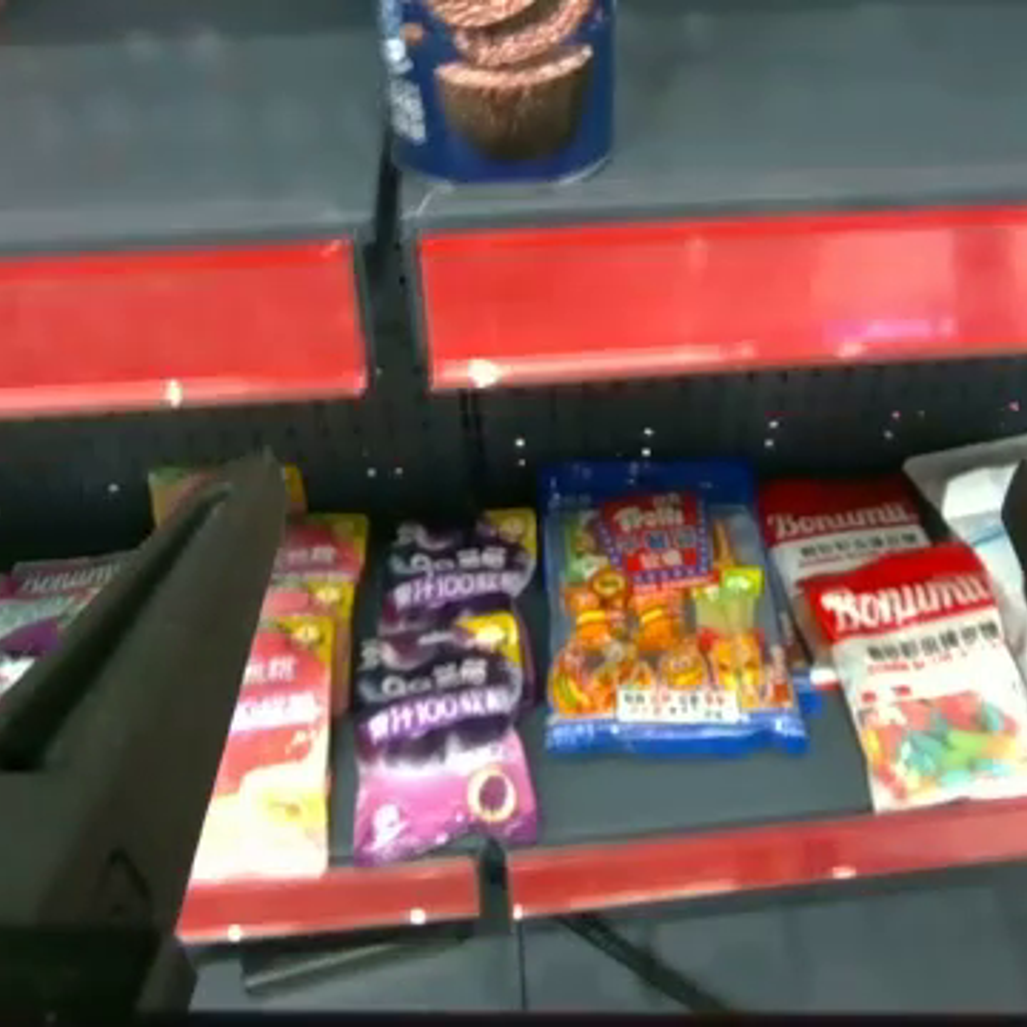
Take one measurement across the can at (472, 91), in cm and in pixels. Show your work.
Actual size ≈ 6.0 cm
Edge pixels: (389, 91), (611, 91)
Apparent size = 611 - 389 = 222 px
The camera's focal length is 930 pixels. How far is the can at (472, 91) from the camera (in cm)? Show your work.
Depth = focal length × actual size / apparent size = 930 × 6.0 / 222 = 25.1 cm
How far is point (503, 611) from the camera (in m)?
0.644
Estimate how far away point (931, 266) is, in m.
0.257
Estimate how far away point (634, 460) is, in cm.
71.8
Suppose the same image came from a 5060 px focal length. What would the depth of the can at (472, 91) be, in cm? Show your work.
Depth = focal length × actual size / apparent size = 5060 × 6.0 / 222 = 136.8 cm
